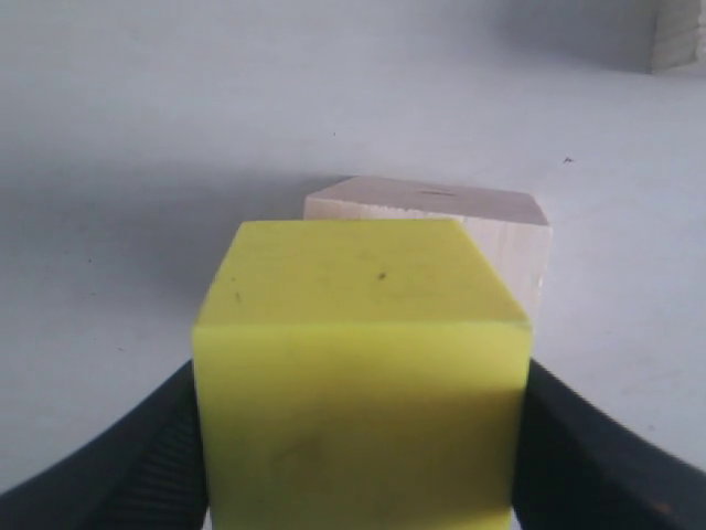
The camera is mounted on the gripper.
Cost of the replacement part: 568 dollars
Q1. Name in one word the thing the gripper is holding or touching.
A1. Block

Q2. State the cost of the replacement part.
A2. The replacement part costs 568 dollars.

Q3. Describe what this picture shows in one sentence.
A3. A yellow block sits between dark gripper fingers in front of a pale wooden block on a light grey surface, with part of another block at the top right.

Q4. Depth to the yellow cube @ (360, 375), please.
A4. About 8.9 cm.

Q5. How far is the surface at (200, 125) from where the picture was taken?
A5. The depth is 27.5 cm.

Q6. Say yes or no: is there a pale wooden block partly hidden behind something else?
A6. Yes, there is.

